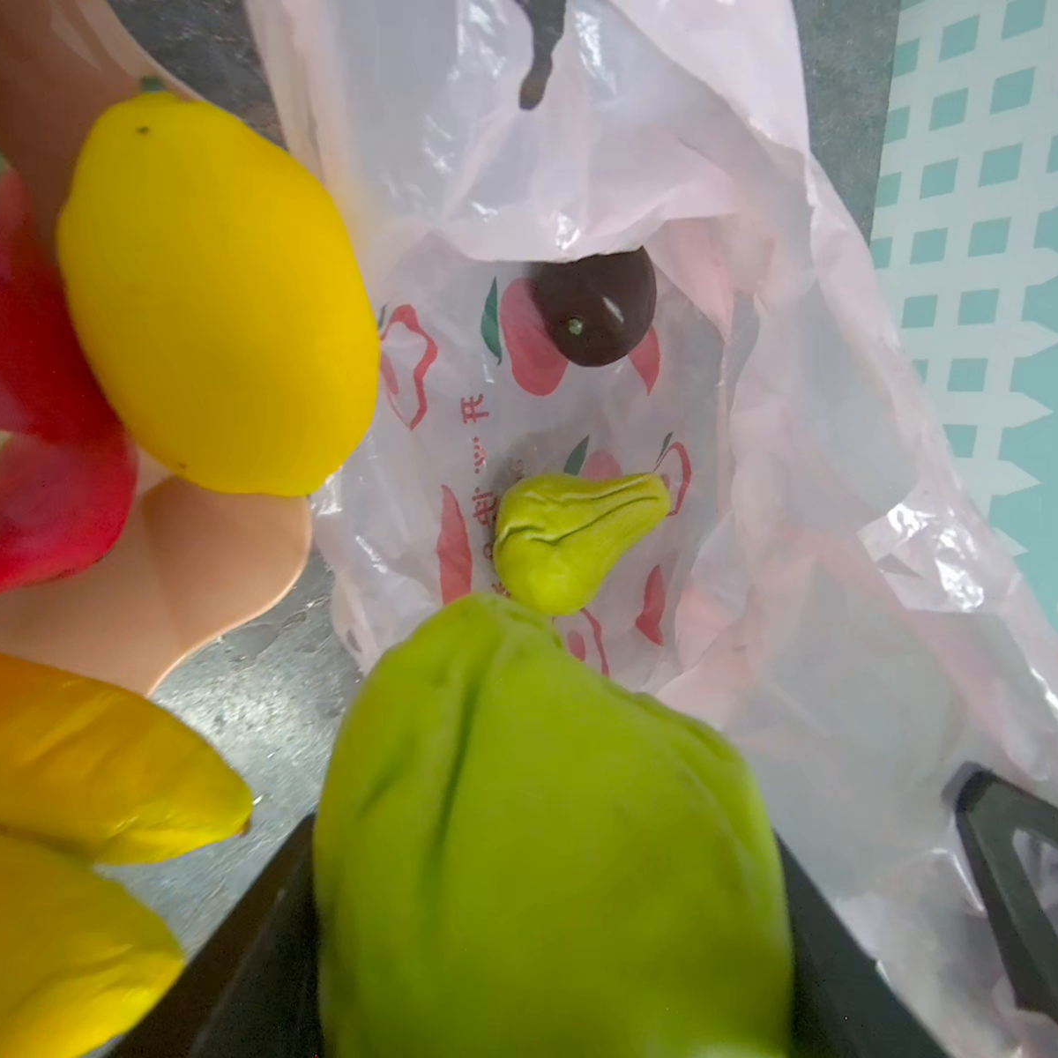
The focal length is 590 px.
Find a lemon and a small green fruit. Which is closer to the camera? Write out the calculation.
Lemon: pixel (219, 310), depth ≈ 12.2 cm
Small green fruit: pixel (571, 536), depth ≈ 29.3 cm
Compare the depths: 12.2 < 29.3
Closer: lemon
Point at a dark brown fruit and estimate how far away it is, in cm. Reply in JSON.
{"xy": [595, 306], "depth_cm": 29.4}
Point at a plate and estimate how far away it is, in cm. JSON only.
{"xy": [219, 567], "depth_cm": 18.0}
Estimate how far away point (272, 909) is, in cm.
7.1
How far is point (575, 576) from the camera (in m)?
0.295
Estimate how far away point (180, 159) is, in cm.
11.6
